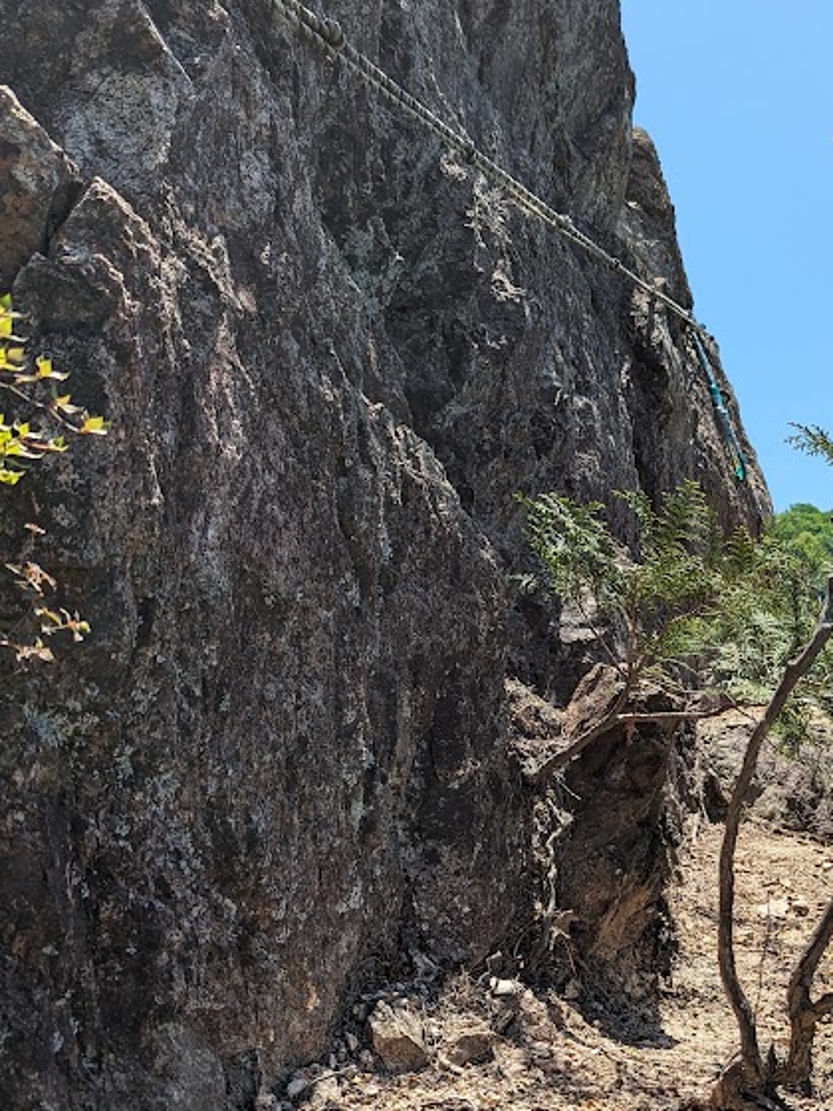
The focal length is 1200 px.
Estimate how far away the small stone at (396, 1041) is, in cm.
388.1
